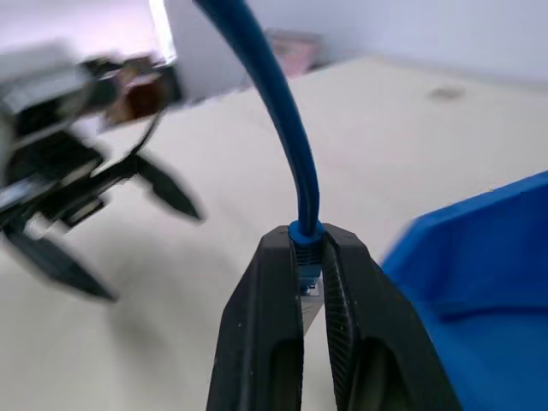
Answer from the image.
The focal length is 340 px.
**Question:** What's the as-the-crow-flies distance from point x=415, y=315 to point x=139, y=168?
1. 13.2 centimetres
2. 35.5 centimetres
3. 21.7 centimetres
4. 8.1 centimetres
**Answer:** 3

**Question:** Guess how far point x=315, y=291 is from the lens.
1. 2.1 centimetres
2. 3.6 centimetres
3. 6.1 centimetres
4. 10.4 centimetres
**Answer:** 4

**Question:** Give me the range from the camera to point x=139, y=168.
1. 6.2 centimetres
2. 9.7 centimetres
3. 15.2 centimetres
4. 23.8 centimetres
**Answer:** 4

